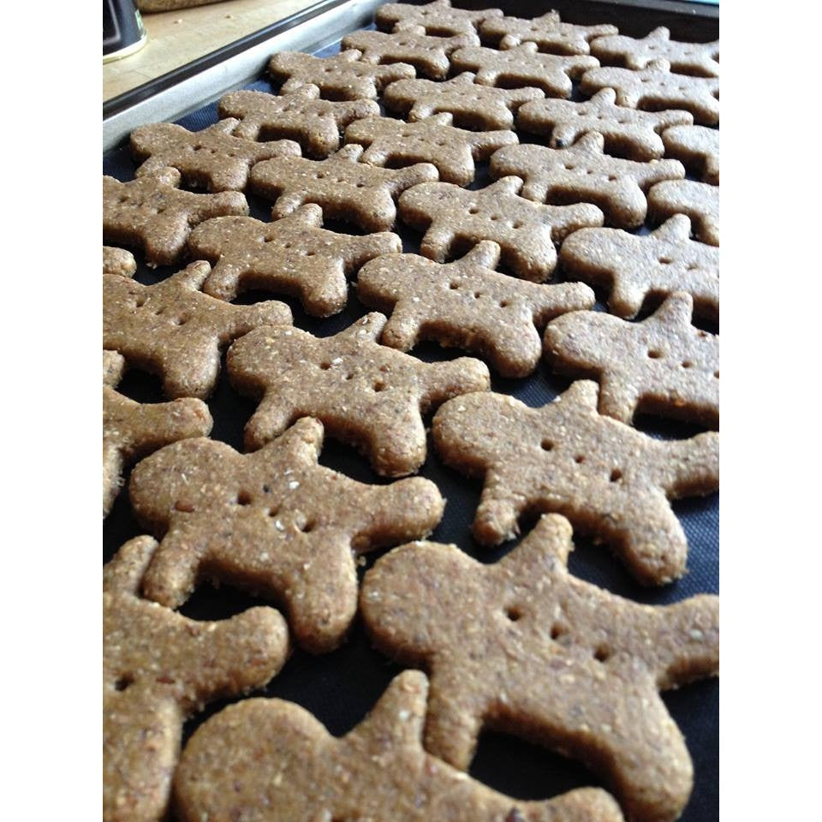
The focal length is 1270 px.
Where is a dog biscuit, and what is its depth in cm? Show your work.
Location: (272, 526)
Edges: (134, 508), (429, 531)
Size in the image = √((429 - 134)² + (531 - 508)²) = 296 px
Physical size ≈ 6.5 cm
Depth = focal length · physical size / size in the image = 1270 · 6.5 / 296 = 27.9 cm
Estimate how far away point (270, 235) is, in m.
0.363
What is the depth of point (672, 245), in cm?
35.2
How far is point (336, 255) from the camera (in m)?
0.353
